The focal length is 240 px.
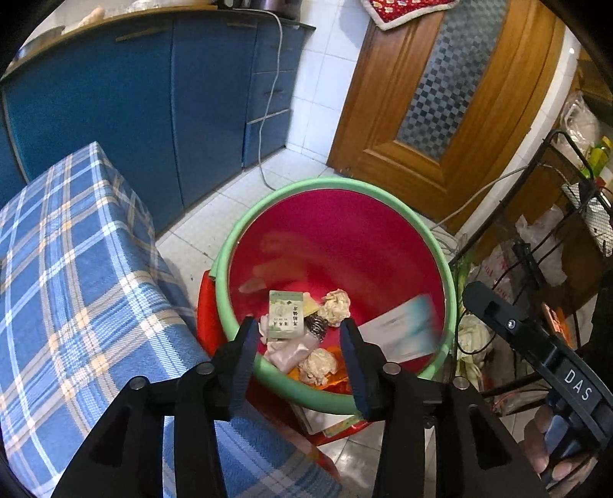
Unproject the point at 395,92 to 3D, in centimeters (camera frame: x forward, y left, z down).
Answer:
(79.9, -42.2, -76.1)

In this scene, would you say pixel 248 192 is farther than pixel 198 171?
Yes

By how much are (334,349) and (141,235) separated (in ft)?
1.203

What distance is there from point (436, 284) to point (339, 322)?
206mm

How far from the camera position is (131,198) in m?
0.358

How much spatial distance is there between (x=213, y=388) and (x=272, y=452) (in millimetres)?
65

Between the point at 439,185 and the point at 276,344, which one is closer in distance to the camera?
the point at 276,344

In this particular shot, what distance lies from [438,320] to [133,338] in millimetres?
272

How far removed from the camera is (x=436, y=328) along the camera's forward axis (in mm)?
214

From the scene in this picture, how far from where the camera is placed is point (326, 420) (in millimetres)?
338

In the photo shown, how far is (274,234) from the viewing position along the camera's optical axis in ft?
0.946

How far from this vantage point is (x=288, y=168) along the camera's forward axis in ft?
3.984

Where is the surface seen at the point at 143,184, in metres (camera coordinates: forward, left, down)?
(0.596, 0.495, -0.245)

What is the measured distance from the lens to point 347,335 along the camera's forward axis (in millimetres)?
106

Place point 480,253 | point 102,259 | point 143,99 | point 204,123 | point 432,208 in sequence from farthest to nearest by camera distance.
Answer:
1. point 432,208
2. point 204,123
3. point 480,253
4. point 143,99
5. point 102,259

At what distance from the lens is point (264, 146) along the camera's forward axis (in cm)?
112.0

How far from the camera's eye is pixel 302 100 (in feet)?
3.519
